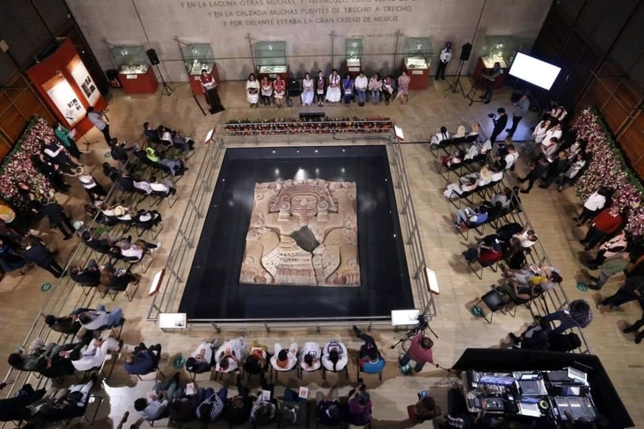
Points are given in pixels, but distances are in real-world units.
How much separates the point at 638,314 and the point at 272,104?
11.6m

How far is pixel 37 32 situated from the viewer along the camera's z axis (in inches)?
411

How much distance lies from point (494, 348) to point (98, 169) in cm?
1148

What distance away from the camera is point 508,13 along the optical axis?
1192cm

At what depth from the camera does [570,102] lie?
10.8 metres

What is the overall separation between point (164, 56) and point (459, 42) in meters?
10.4

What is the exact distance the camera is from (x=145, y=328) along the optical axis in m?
7.80

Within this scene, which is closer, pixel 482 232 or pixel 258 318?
pixel 258 318

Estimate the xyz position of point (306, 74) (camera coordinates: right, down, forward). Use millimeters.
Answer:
(-499, -4646, 12203)

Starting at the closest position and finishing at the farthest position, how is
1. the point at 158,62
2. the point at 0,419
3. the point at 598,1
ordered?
1. the point at 0,419
2. the point at 598,1
3. the point at 158,62

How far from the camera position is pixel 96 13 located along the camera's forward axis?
39.3 feet

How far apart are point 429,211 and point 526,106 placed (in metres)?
5.70

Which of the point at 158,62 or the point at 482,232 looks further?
the point at 158,62

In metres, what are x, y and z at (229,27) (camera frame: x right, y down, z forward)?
(-3.09, -6.22, 12.30)

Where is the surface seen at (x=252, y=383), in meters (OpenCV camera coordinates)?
(-1.33, 3.23, 7.07)

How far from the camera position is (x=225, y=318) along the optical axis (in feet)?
26.1

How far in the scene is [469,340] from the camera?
7.48 metres

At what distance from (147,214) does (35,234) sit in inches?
98.1

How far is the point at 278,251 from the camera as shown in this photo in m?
8.87

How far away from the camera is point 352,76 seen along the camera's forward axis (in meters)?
13.0

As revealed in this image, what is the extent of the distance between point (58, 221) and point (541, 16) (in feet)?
50.4

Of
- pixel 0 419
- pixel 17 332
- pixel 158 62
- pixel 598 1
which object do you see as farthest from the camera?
pixel 158 62

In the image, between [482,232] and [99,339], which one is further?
[482,232]
